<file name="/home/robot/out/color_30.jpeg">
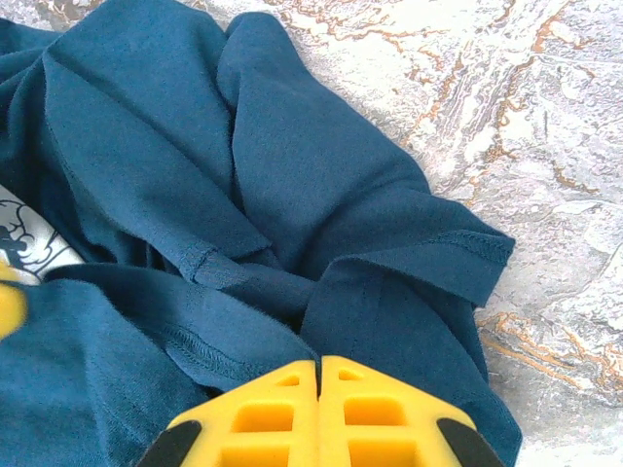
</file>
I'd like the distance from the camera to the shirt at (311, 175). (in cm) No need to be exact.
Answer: 15
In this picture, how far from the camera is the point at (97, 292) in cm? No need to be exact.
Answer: 13
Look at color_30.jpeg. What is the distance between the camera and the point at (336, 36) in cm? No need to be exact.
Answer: 19
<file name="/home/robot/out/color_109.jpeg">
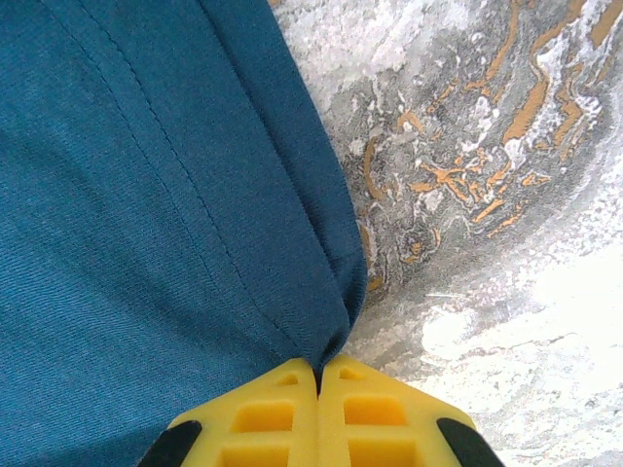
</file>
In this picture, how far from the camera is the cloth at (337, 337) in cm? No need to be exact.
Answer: 9
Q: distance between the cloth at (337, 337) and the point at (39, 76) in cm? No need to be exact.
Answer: 8
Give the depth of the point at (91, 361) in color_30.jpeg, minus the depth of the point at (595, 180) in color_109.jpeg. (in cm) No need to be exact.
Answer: 5
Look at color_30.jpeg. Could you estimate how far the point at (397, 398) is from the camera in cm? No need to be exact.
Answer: 7
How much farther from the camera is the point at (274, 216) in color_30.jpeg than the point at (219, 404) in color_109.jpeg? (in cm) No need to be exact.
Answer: 9
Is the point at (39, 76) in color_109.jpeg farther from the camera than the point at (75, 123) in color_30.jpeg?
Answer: nope
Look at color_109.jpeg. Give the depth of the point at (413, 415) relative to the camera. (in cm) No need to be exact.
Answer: 6
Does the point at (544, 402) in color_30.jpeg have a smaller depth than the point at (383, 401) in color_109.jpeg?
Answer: nope
